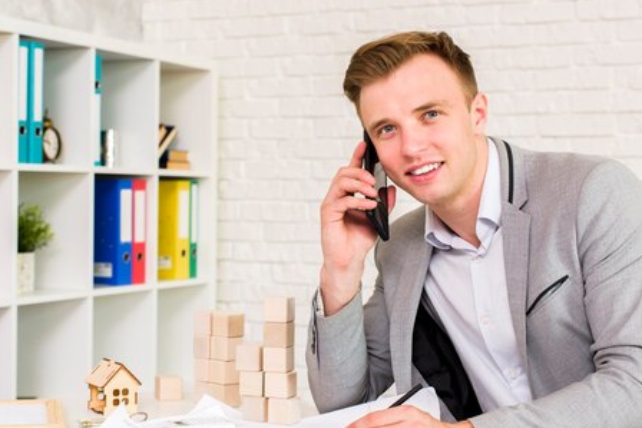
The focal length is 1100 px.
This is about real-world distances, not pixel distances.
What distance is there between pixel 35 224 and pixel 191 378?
3.73ft

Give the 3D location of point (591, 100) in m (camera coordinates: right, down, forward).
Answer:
(0.82, -0.34, 3.32)

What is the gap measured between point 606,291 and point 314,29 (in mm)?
2258

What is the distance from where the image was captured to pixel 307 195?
148 inches

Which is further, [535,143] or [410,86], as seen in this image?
[535,143]

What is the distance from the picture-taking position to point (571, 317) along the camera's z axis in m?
1.71

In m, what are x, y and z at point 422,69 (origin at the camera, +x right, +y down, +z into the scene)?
(0.17, -0.24, 1.84)

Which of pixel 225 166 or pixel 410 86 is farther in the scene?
pixel 225 166

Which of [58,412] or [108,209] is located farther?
[108,209]

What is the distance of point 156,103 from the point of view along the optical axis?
3.58 meters

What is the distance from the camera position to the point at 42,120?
10.2 ft

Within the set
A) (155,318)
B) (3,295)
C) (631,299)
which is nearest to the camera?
(631,299)

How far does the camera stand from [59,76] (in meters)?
3.31

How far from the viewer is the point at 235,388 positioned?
194cm

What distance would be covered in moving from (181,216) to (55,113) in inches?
24.1

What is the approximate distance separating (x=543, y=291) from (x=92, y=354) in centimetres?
203

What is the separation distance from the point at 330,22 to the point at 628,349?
2323 millimetres

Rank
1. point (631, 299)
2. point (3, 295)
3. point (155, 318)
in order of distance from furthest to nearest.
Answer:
point (155, 318) > point (3, 295) > point (631, 299)

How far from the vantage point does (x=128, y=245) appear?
3462 millimetres

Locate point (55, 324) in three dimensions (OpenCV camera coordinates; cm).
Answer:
(-80, 33, 329)

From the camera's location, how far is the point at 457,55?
191 centimetres

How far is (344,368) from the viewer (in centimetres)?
190

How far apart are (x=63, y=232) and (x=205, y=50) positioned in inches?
38.2
